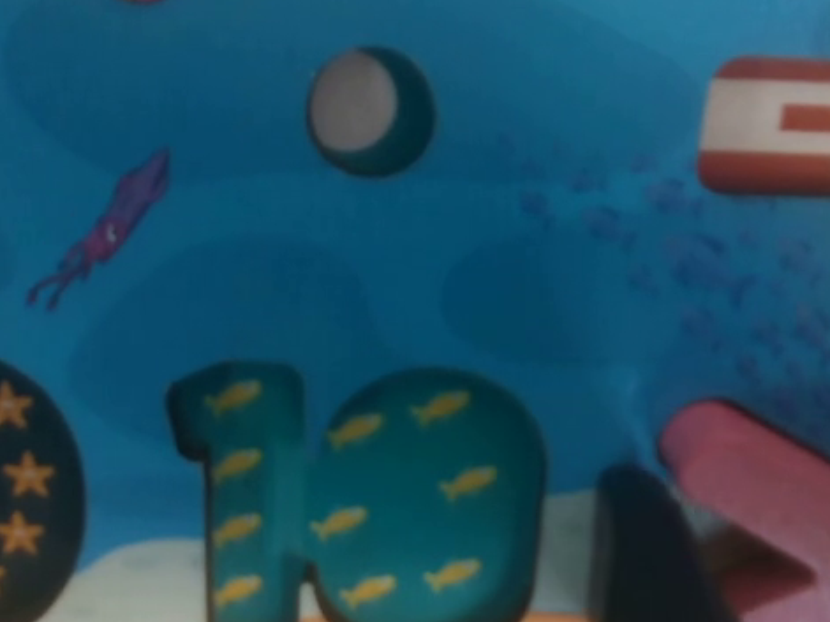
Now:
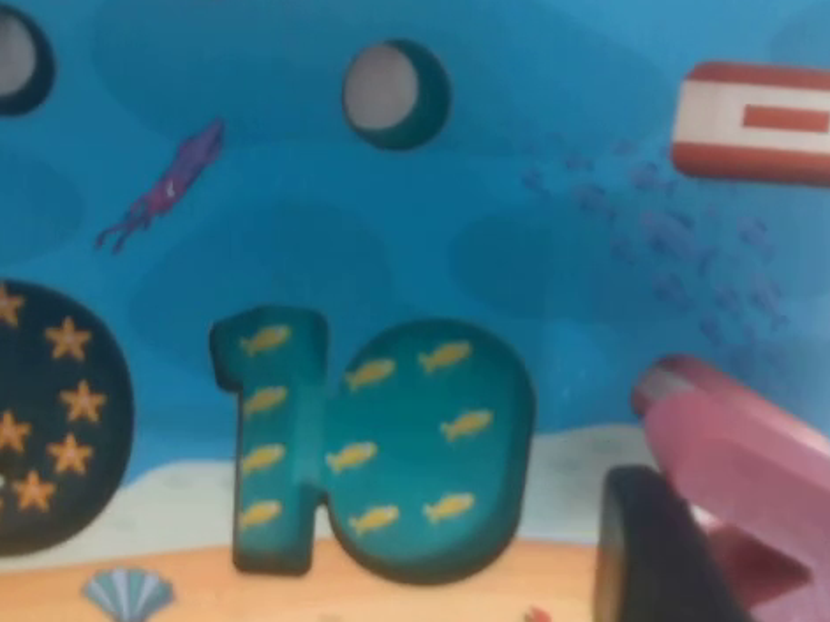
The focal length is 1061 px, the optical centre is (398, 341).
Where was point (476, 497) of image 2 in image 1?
[483, 562]
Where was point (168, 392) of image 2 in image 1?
[124, 461]
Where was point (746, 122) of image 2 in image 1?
[785, 126]
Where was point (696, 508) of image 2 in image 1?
moved
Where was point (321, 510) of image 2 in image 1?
[306, 587]
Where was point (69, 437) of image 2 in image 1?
[16, 515]
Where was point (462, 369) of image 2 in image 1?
[461, 420]
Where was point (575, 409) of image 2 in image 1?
[594, 464]
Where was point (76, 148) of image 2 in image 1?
[0, 189]
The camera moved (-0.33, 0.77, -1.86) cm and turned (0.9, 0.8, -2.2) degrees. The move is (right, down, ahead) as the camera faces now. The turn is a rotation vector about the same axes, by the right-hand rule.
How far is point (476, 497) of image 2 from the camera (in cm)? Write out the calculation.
In image 1: (483, 562)
Lens distortion: small
Corrected for the turn = (483, 562) rotated by (-0.9, -0.8, 2.2) degrees = (459, 582)
Disparity in y = 582 - 497 = 85 px
Pixels from centre = 582 - 341 = 241 px
Depth = (focal length * move down - pixels from centre * move ahead) / disparity = (1061 * 0.77 - 241 * (-1.86)) / 85 = (816.97 - (-448.26)) / 85 = 1265.23 / 85 = 14.9 cm
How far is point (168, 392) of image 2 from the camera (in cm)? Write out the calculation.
In image 1: (124, 461)
Lens distortion: small
Corrected for the turn = (124, 461) rotated by (-0.9, -0.8, 2.2) degrees = (103, 467)
Disparity in y = 467 - 392 = 75 px
Pixels from centre = 467 - 341 = 126 px
Depth = (focal length * move down - pixels from centre * move ahead) / disparity = (1061 * 0.77 - 126 * (-1.86)) / 75 = (816.97 - (-234.36)) / 75 = 1051.33 / 75 = 14.0 cm
